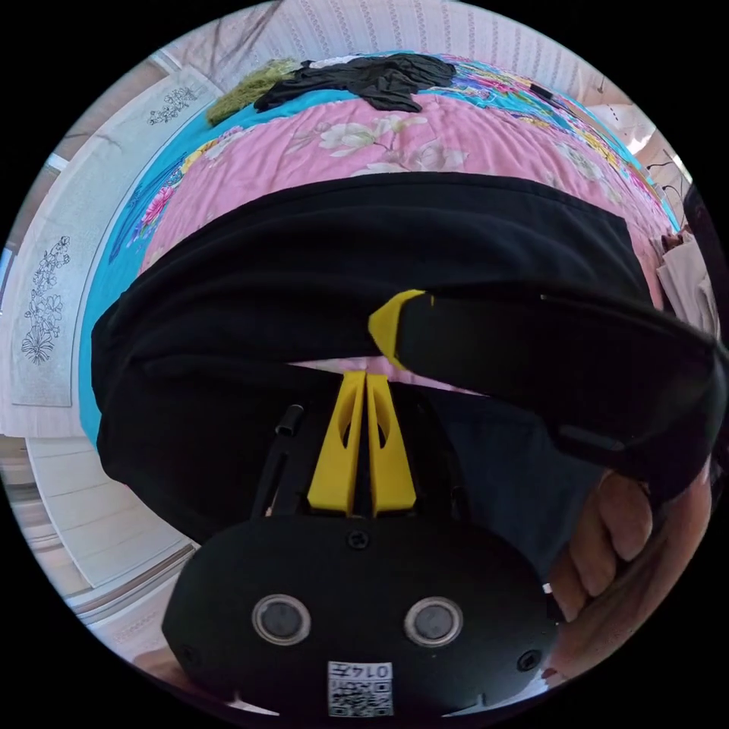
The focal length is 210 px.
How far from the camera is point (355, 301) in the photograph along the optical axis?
181 millimetres

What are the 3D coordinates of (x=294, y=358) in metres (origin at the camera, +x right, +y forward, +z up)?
(-0.068, 0.190, 0.012)

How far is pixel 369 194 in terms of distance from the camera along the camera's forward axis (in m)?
0.200

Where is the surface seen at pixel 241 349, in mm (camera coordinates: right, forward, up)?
(-124, 189, 22)

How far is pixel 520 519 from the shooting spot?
6.38 inches

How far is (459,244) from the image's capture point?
0.177 meters

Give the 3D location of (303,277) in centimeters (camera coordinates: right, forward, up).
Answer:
(-5.9, 18.2, 8.7)

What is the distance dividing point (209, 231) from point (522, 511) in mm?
538

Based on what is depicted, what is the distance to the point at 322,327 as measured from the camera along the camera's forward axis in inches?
7.42

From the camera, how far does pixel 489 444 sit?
0.178 meters

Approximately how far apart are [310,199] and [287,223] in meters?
0.064

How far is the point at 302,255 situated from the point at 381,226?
0.269 feet

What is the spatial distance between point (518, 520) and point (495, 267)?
0.871 ft

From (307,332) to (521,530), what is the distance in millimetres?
307

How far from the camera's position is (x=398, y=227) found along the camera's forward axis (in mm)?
178

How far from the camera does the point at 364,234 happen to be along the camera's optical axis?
0.594 feet

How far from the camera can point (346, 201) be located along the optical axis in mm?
202
